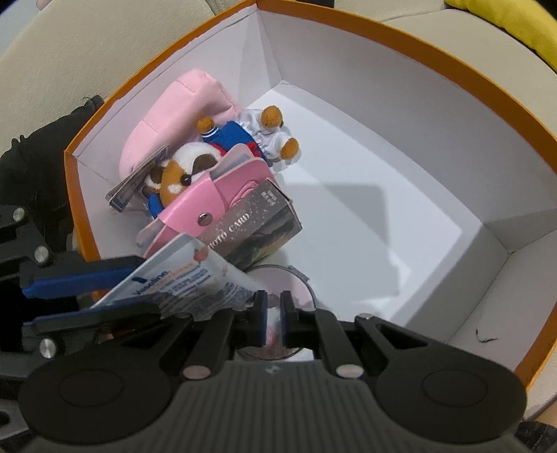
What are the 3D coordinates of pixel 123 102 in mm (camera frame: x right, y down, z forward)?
(-121, -109, 164)

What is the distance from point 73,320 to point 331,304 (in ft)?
0.579

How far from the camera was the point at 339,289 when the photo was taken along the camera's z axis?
0.202m

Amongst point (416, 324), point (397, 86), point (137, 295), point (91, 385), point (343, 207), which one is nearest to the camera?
point (91, 385)

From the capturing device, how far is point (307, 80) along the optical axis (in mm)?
231

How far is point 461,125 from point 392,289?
134 mm

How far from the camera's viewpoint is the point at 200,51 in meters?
0.172

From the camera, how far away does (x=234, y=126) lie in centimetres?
19.3

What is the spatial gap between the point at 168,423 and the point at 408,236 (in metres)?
0.212

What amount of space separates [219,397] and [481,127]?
7.15 inches

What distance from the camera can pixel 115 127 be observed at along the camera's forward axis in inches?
6.81

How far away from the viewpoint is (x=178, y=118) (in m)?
0.186

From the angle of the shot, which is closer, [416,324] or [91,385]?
[91,385]

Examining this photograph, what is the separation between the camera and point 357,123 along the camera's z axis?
0.750 feet

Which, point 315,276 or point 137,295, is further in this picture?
point 315,276

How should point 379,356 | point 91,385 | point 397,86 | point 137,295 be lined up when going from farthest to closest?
1. point 397,86
2. point 137,295
3. point 379,356
4. point 91,385

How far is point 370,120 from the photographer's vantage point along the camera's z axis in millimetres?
210

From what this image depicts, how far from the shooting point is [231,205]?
16.9 cm

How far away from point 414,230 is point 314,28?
0.609 ft

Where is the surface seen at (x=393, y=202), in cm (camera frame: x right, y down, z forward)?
(10.4, -3.1, 21.0)

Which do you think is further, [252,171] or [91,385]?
[252,171]

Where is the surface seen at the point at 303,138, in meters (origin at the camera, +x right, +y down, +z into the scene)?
(0.030, -0.101, 0.251)

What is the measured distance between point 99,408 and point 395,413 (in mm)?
62
